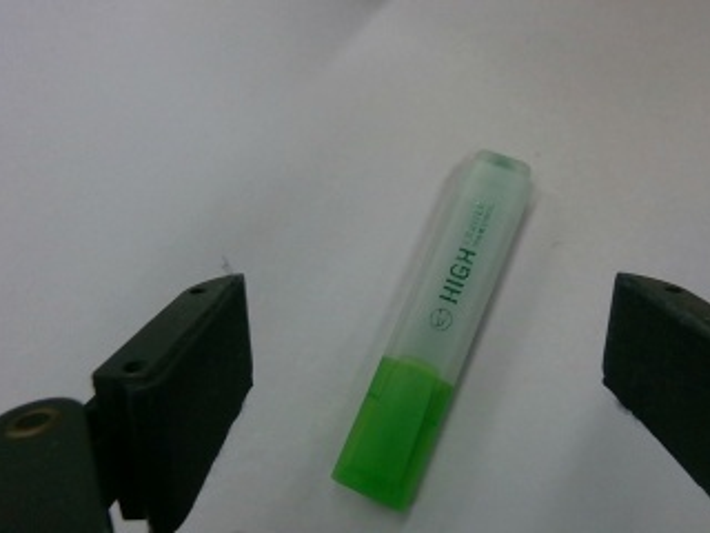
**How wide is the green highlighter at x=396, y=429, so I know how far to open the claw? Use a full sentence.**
A grasp on the green highlighter at x=396, y=429 requires a jaw opening of about 25 millimeters.

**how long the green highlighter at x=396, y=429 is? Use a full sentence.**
Tip to tip, the green highlighter at x=396, y=429 measures about 121 millimeters.

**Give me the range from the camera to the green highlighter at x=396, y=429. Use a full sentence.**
The green highlighter at x=396, y=429 lies at roughly 146 millimeters from the camera.

